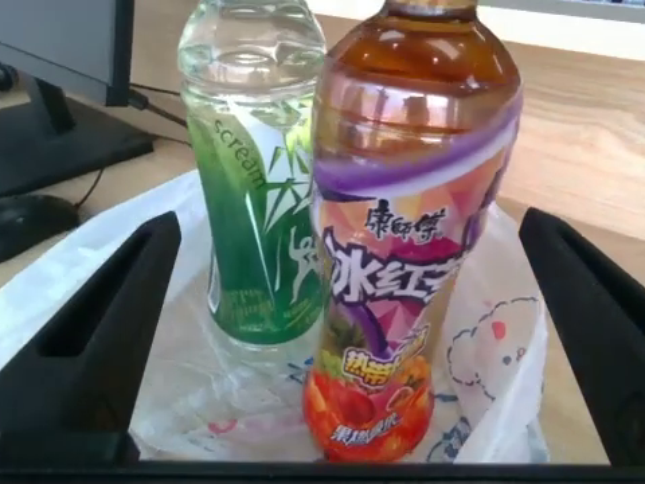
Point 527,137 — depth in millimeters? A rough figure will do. 354 millimeters.
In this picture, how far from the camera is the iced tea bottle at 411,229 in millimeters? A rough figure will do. 123 millimeters.
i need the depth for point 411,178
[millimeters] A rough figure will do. 114 millimeters.
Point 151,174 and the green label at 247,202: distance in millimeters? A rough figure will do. 253 millimeters.
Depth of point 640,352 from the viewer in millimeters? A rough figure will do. 76 millimeters.
